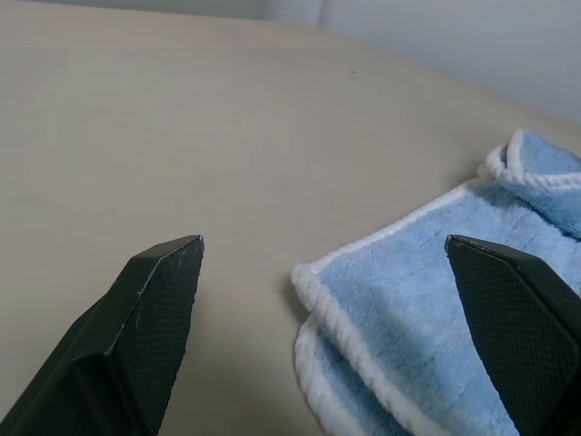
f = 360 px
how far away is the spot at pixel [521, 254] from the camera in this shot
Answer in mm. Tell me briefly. The distance from the camera to the spot at pixel [521, 254] is 79 mm.
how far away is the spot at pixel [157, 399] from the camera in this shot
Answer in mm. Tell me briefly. The distance from the camera to the spot at pixel [157, 399] is 70 mm.
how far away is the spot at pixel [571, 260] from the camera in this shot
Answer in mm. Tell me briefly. The distance from the camera to the spot at pixel [571, 260] is 205 mm.
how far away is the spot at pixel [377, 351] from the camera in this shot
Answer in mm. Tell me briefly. The distance from the camera to the spot at pixel [377, 351] is 126 mm.
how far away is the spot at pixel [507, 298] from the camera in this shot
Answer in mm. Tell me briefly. The distance from the camera to the spot at pixel [507, 298] is 74 mm.
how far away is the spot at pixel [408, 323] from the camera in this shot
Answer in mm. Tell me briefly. The distance from the camera to the spot at pixel [408, 323] is 136 mm.
